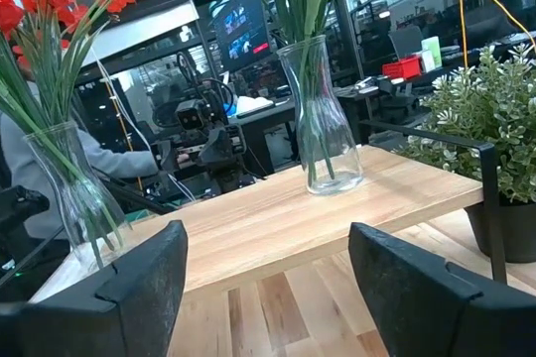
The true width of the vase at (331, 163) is 4.6 cm.
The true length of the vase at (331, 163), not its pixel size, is 14.3 cm.
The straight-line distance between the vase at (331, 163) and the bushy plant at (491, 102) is 15.9 cm.
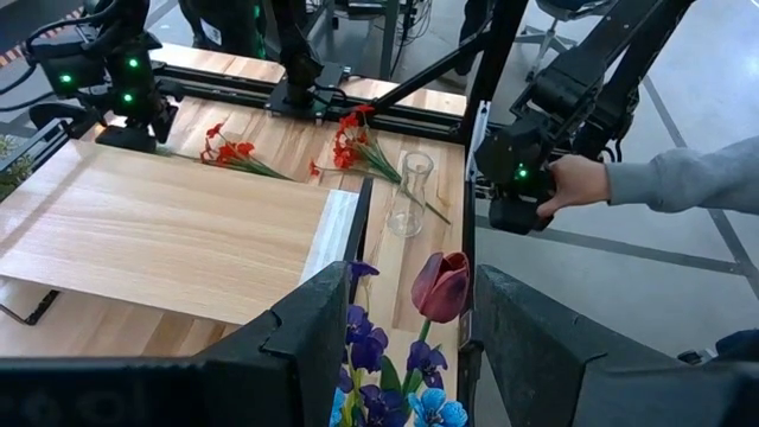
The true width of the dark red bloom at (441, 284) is 3.2 cm.
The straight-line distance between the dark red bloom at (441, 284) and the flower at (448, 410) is 7.0 cm.
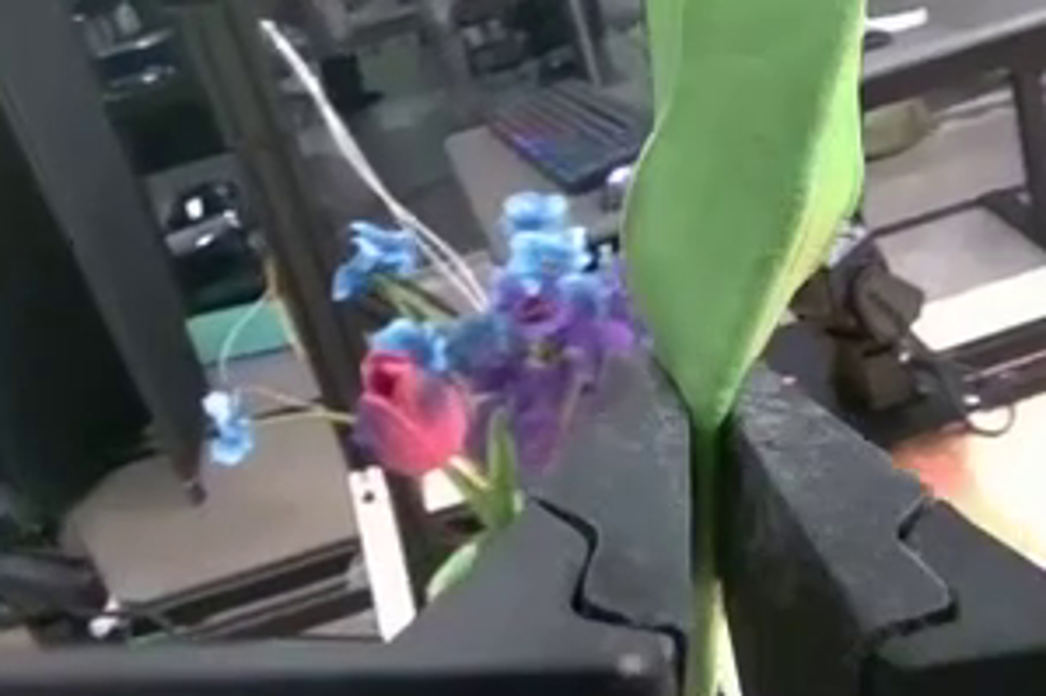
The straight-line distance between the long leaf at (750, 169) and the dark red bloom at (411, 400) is 33.0 cm.
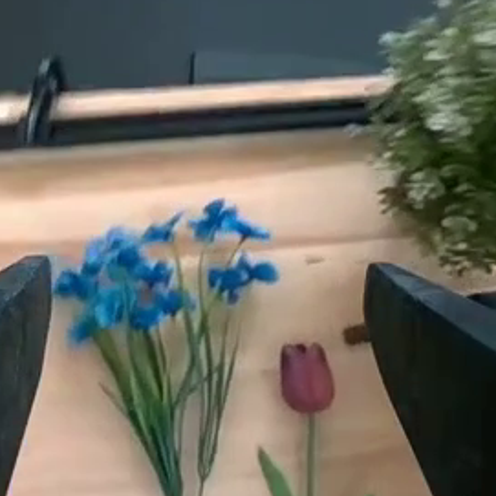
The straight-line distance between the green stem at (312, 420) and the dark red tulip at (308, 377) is 3.8 cm.
